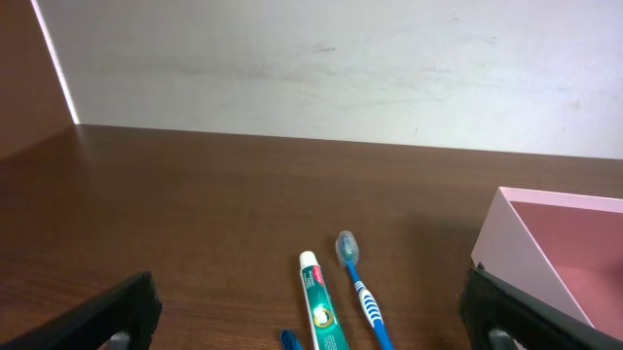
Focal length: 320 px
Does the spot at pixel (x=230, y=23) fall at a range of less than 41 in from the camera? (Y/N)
Y

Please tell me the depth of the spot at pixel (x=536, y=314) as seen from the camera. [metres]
0.066 m

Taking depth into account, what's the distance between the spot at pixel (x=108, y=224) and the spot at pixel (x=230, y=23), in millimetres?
374 mm

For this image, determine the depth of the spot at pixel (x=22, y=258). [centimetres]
32.8 cm

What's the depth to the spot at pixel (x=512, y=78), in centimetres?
54.1 cm

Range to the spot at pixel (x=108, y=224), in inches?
15.0 in

